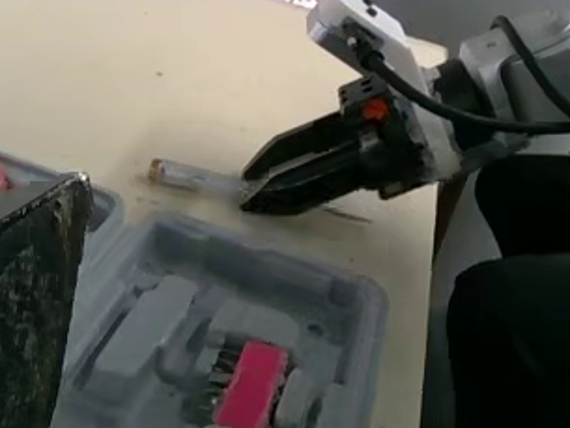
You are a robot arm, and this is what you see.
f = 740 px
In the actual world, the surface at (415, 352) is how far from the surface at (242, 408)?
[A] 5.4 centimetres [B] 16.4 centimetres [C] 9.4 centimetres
[C] 9.4 centimetres

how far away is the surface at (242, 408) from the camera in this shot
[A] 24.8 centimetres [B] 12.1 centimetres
[A] 24.8 centimetres

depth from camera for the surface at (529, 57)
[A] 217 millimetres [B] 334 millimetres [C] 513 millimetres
[B] 334 millimetres

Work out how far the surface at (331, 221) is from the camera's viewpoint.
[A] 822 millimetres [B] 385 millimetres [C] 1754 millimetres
[B] 385 millimetres

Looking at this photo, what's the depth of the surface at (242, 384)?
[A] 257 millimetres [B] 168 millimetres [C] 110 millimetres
[A] 257 millimetres

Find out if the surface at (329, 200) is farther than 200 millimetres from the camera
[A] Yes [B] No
[A] Yes

